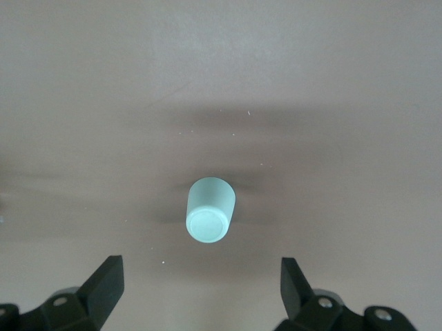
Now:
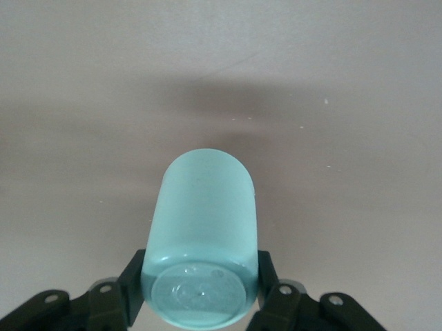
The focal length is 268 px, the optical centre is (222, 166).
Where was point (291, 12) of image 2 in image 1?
[210, 51]
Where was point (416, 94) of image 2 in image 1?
[317, 101]
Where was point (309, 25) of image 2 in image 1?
[225, 58]
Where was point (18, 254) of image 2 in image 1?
[22, 258]
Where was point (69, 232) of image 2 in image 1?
[62, 236]
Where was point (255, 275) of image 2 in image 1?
moved
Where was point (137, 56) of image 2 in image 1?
[102, 92]
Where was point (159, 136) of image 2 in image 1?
[125, 151]
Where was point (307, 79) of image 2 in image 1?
[231, 98]
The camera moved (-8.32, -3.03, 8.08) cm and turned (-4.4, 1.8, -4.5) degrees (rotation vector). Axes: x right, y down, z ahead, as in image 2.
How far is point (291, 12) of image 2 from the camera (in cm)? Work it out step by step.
Same point in image 1: (210, 51)
Lens distortion: small
With the camera's turn undone = (210, 51) rotated by (4.4, -1.8, 4.5) degrees = (211, 25)
Parallax in x = 211 - 291 = -80 px
Pixels from centre = 211 - 222 = -11 px
Depth = (focal length × move right - pixels from centre × move ahead) / parallax = (268 × (-8.32) - (-11) × 8.08) / (-80) = (-2229.76 - (-88.88)) / (-80) = -2140.88 / (-80) = 26.8 cm
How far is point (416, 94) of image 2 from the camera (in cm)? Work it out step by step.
Same point in image 1: (317, 101)
Lens distortion: small
With the camera's turn undone = (317, 101) rotated by (4.4, -1.8, 4.5) degrees = (315, 87)
Parallax in x = 315 - 416 = -101 px
Pixels from centre = 315 - 222 = 93 px
Depth = (focal length × move right - pixels from centre × move ahead) / parallax = (268 × (-8.32) - 93 × 8.08) / (-101) = (-2229.76 - 751.44) / (-101) = -2981.2 / (-101) = 29.5 cm
